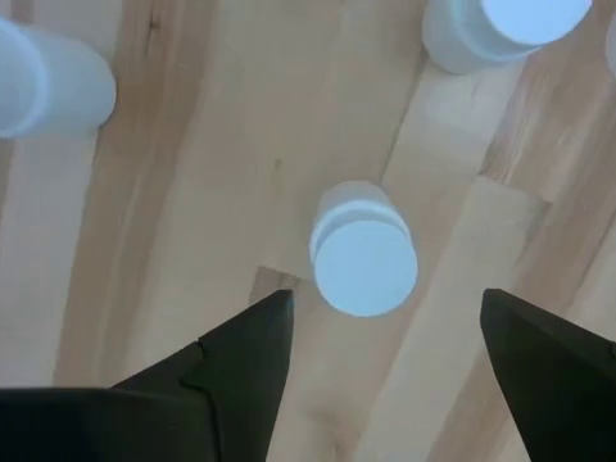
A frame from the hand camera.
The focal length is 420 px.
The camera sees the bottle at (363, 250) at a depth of 0.139 meters.
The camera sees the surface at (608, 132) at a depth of 0.188 meters.
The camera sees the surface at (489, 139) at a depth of 0.193 meters.
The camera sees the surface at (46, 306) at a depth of 0.233 meters.
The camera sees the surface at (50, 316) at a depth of 0.235 meters.
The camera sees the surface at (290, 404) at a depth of 0.243 meters.
